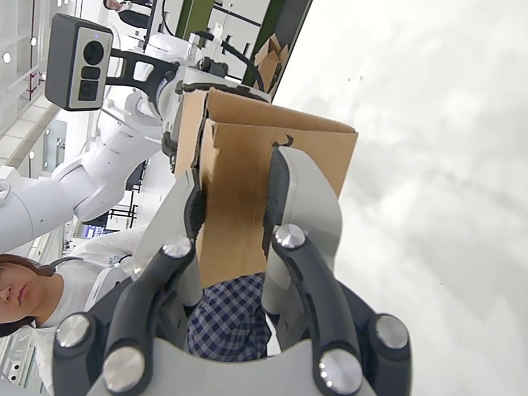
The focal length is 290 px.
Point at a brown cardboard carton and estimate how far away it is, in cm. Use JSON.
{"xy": [227, 135], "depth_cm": 11.5}
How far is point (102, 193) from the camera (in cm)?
47.6
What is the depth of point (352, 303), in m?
0.076
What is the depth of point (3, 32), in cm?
470.7
